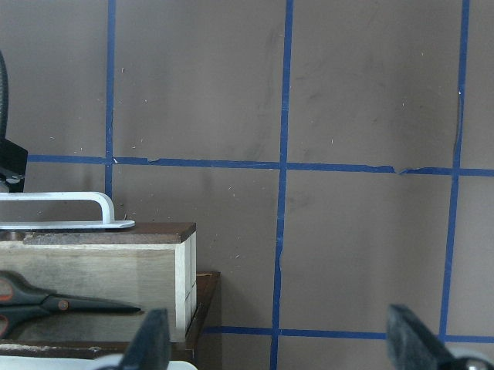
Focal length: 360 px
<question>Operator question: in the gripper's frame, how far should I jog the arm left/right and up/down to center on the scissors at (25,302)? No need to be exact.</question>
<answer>left 227 millimeters; down 72 millimeters</answer>
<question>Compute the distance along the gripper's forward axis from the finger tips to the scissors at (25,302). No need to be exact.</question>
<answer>172 millimeters</answer>
